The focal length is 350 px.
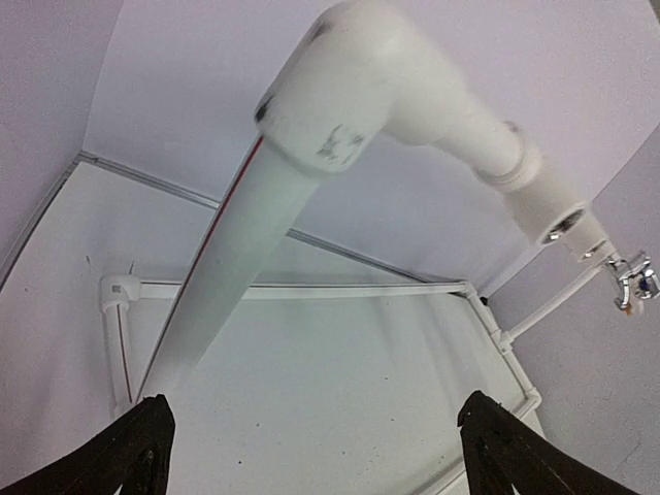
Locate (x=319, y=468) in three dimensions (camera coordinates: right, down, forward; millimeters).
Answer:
(-3, 282, 373)

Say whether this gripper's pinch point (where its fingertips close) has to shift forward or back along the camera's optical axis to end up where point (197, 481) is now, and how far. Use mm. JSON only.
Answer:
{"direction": "forward", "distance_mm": 197}

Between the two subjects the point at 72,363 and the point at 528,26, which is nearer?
the point at 72,363

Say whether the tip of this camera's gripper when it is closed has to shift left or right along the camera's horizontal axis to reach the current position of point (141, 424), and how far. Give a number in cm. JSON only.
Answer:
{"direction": "left", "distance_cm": 4.9}

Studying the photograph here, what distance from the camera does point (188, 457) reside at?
0.997ft

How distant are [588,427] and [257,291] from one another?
862 mm

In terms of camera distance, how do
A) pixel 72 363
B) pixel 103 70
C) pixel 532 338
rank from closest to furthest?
pixel 72 363 → pixel 103 70 → pixel 532 338

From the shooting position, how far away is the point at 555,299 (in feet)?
2.397

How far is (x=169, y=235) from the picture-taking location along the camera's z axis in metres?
0.505

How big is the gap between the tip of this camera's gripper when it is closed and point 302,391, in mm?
385

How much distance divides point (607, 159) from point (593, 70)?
29.2 cm

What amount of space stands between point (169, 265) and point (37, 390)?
256 millimetres

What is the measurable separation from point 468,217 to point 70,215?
2.615 ft

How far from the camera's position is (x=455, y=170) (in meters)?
0.681

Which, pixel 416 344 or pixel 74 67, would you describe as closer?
pixel 74 67

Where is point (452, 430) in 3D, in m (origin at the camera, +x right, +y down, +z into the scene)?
(0.233, 0.338, 0.534)

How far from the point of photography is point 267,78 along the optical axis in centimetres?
51.1

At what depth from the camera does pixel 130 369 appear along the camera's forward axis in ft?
1.101

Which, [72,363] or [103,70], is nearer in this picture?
[72,363]

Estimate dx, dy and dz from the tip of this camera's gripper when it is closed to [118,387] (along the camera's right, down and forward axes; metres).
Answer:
(-0.219, 0.106, 0.219)

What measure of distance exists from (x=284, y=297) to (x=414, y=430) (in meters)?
0.303

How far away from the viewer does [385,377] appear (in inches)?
21.52

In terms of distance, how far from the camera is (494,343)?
835 millimetres

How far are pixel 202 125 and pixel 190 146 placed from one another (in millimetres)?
48

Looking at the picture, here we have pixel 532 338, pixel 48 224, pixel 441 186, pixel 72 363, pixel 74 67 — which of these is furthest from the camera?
pixel 532 338

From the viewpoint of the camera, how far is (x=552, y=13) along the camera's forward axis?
0.451 metres

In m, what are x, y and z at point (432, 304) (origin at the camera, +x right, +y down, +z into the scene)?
(0.263, 0.151, 0.793)
